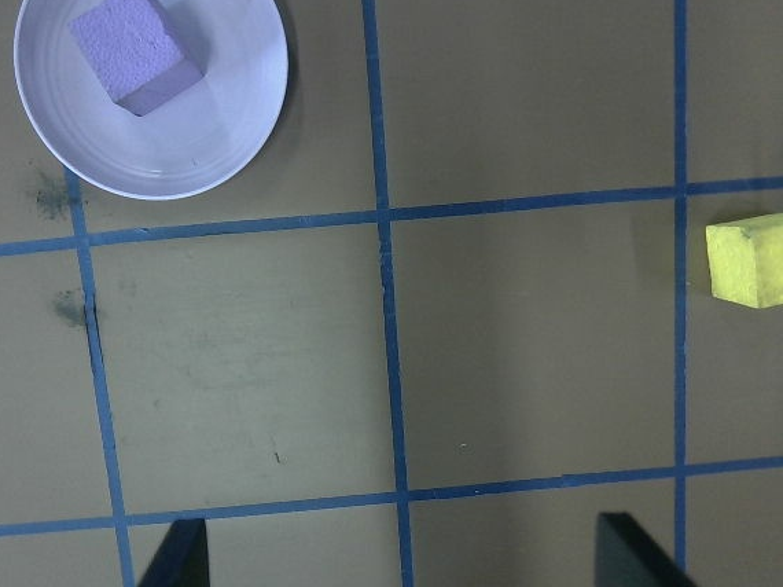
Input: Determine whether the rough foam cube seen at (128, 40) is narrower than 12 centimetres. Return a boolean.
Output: true
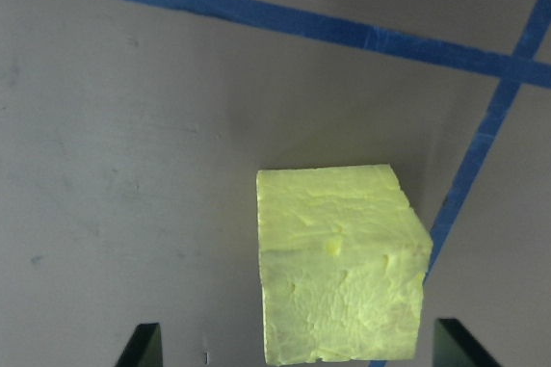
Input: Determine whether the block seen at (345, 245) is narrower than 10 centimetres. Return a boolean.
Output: true
